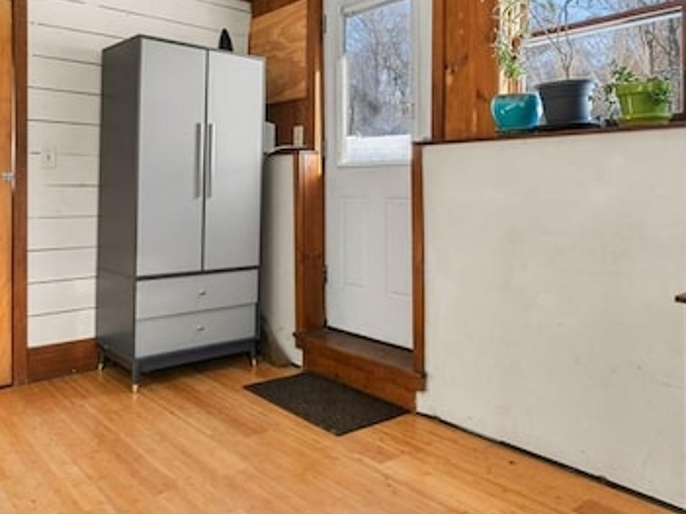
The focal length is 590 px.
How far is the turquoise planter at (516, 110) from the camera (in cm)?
238.7
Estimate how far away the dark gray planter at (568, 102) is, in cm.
223.0
